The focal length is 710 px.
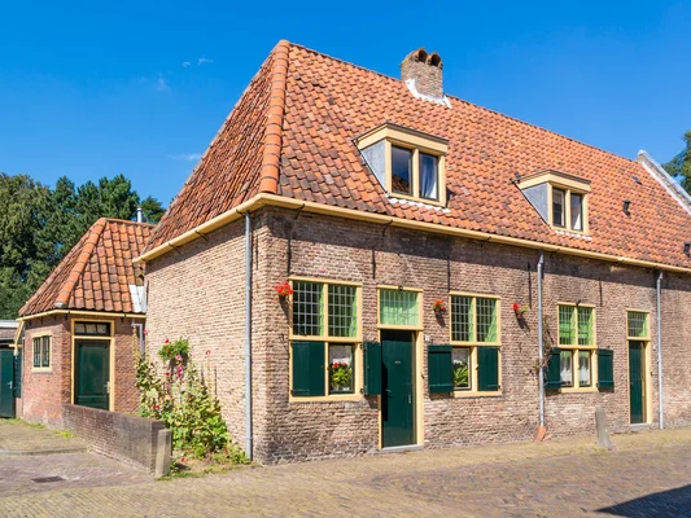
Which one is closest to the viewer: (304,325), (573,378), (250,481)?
(250,481)

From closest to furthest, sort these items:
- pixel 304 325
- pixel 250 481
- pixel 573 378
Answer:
pixel 250 481 → pixel 304 325 → pixel 573 378

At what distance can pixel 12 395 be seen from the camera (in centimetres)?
2091

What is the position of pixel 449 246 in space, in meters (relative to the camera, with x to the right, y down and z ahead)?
(2.13, -0.25, 14.62)

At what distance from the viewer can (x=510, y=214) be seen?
1629 cm

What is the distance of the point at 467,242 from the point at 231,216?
16.8 ft

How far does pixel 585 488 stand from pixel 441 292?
525cm

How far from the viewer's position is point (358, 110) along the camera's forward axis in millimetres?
15771

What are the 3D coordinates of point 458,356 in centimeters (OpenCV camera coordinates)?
(234, 203, 1475)

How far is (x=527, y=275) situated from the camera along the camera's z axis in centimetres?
1607

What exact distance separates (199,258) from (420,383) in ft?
16.8

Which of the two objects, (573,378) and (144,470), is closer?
(144,470)

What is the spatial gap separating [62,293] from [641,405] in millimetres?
15131

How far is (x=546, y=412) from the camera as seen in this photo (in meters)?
16.0

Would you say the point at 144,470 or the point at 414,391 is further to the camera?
the point at 414,391

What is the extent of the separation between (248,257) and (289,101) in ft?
12.6

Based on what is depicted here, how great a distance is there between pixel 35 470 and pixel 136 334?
7198 mm

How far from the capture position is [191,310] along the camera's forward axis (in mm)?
14746

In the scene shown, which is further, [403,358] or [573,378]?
[573,378]

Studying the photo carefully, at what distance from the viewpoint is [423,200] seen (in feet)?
47.5

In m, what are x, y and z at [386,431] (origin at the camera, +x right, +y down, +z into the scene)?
(0.77, 3.24, 13.26)

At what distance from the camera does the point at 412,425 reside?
13.7m

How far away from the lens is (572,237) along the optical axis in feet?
56.9
